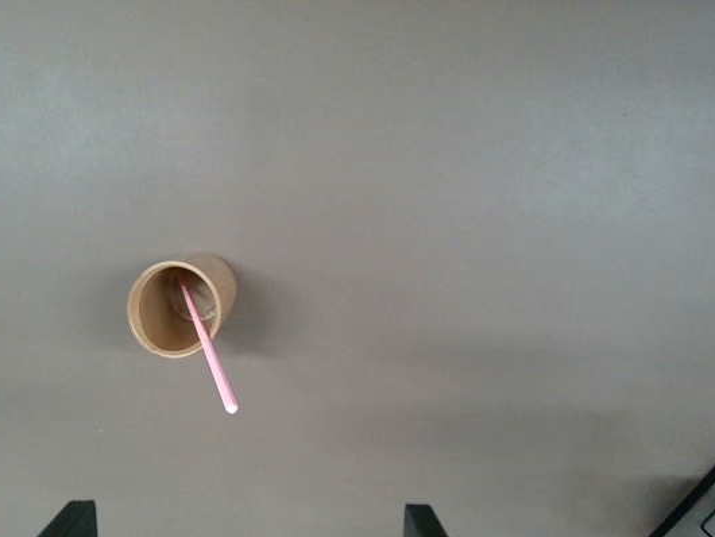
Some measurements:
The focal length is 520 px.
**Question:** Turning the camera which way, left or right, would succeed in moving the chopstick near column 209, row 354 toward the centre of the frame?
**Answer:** left

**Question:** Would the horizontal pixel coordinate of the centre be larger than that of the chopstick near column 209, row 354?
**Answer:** yes

